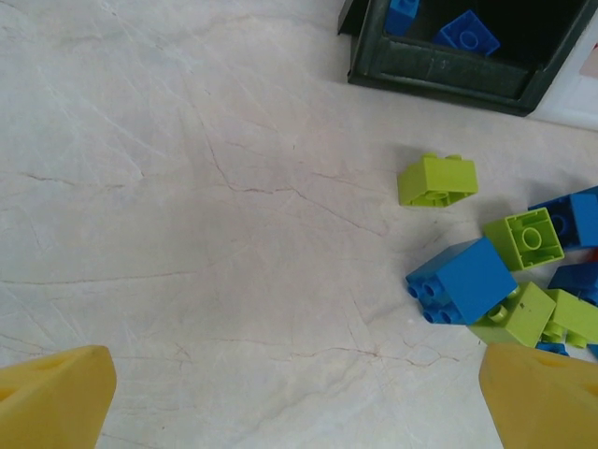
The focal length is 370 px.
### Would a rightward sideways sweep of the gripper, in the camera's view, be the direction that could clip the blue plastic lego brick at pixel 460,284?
yes

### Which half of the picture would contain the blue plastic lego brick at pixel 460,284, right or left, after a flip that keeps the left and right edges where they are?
right

